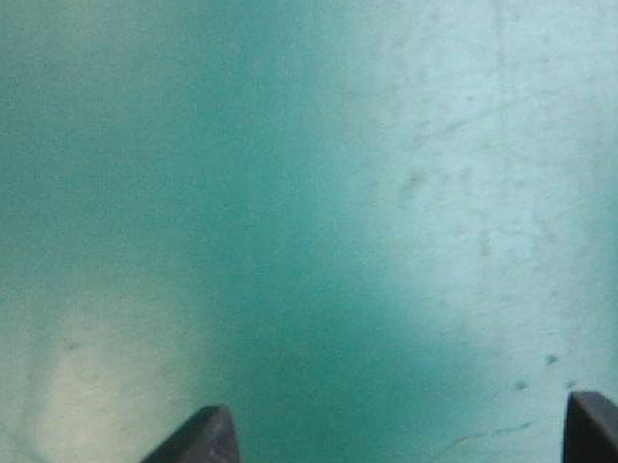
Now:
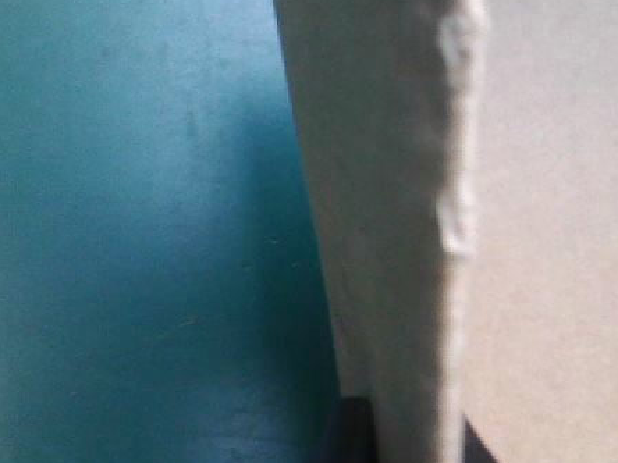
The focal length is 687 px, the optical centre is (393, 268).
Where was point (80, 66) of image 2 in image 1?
[346, 207]
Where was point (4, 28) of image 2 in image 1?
[286, 173]
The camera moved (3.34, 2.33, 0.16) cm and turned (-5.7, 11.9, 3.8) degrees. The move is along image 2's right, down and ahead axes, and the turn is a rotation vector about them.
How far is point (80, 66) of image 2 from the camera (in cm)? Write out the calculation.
Match in image 1: (346, 207)
Lens distortion: small
Corrected for the turn = (346, 207) rotated by (5.7, -11.9, -3.8) degrees = (190, 142)
Shift in x = 190 - 80 = 110 px
Pixels from centre = 190 - 393 = -203 px
Depth = (focal length * move right - pixels from centre * move ahead) / shift = (687 * 3.34 - (-203) * 0.16) / 110 = (2294.58 - (-32.48)) / 110 = 2327.06 / 110 = 21.2 cm
